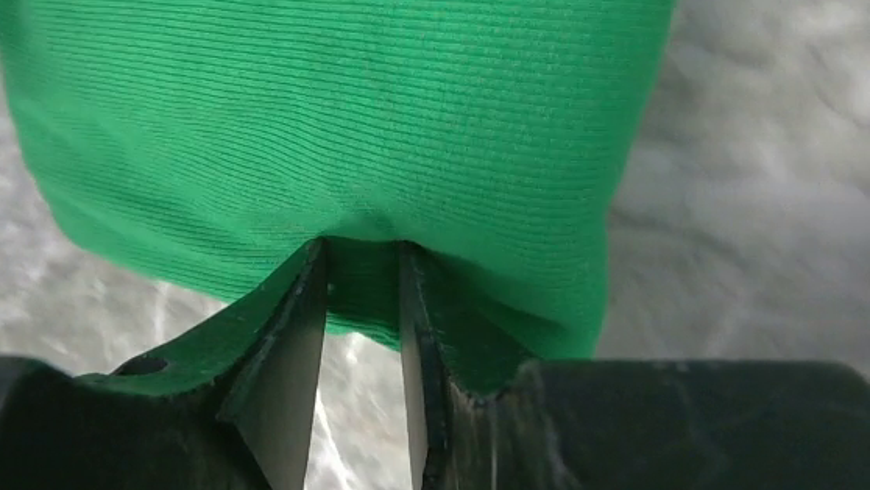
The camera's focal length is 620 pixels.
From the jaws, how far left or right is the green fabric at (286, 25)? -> left: 1.5cm
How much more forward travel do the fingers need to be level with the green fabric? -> ~2.2cm
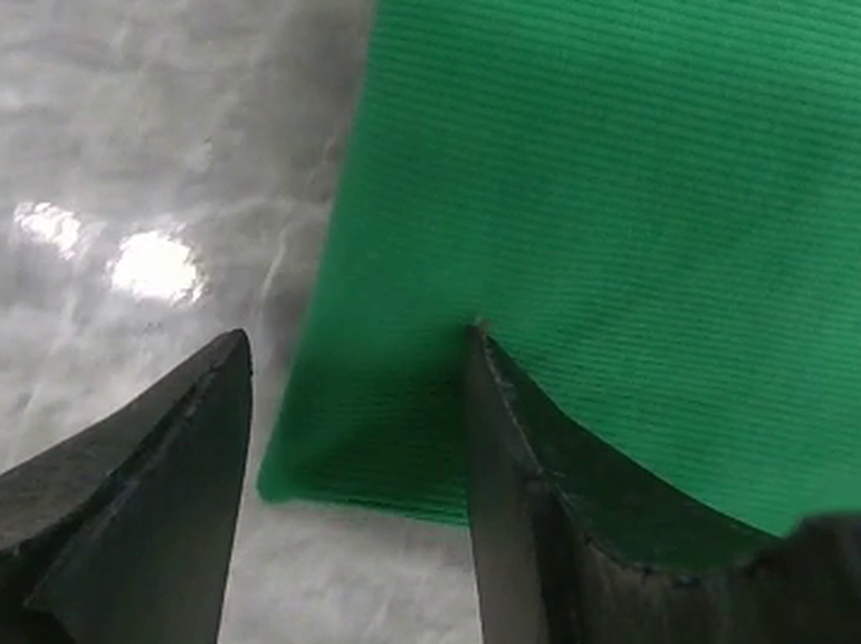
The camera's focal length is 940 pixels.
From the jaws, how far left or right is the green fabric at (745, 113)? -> right: 6.0cm
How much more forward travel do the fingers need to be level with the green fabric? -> ~2.7cm
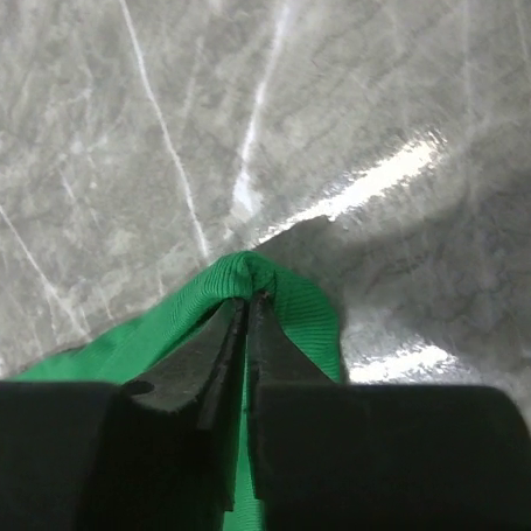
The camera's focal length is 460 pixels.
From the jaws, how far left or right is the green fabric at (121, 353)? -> left: 6.6cm
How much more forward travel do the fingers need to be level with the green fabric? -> ~2.4cm
